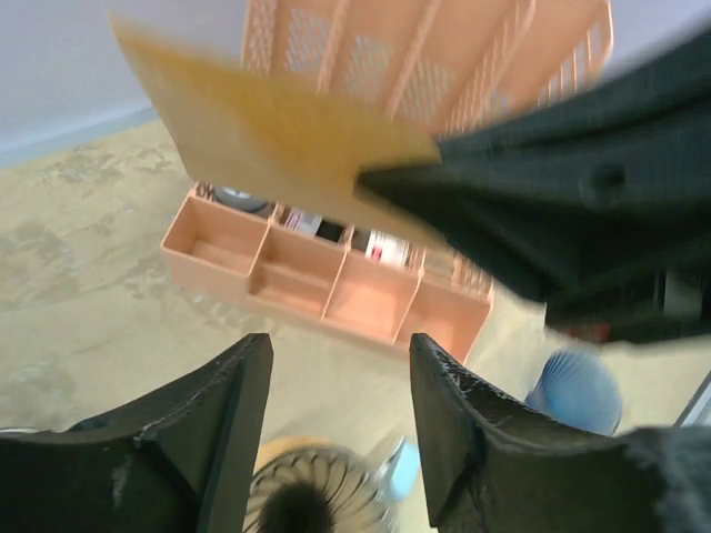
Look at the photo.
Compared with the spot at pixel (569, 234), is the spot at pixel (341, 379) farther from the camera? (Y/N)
Y.

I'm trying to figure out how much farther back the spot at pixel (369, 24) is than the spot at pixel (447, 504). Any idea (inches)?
15.9 inches.

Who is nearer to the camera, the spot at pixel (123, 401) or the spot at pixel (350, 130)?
The spot at pixel (350, 130).

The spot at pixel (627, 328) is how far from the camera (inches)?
5.0 inches.

